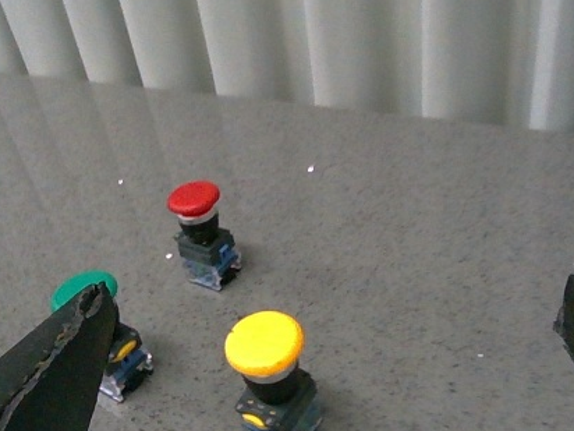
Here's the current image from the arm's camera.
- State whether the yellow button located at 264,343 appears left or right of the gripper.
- For the yellow button located at 264,343, it's left.
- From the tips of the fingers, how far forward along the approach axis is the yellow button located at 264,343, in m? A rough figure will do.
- 0.12 m in the pointing direction.
